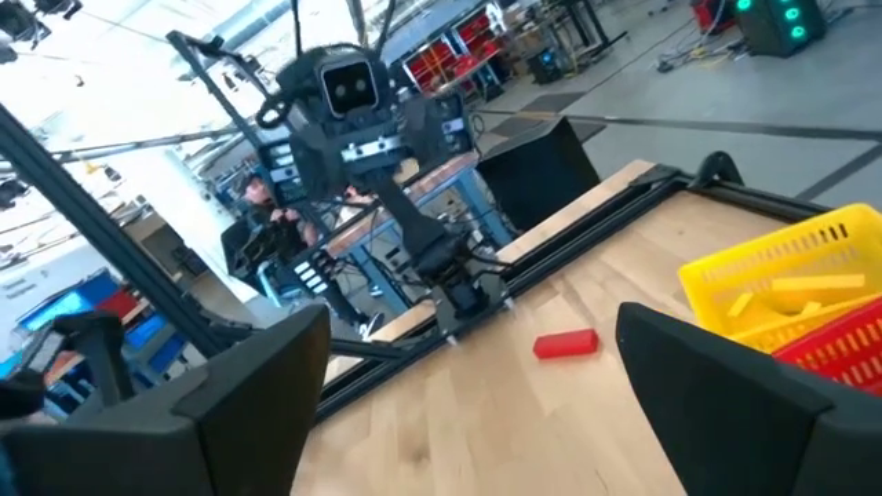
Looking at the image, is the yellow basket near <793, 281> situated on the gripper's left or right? right
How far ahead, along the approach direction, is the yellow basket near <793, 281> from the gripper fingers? 260mm
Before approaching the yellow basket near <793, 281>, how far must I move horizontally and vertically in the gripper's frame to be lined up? right 305mm; down 113mm
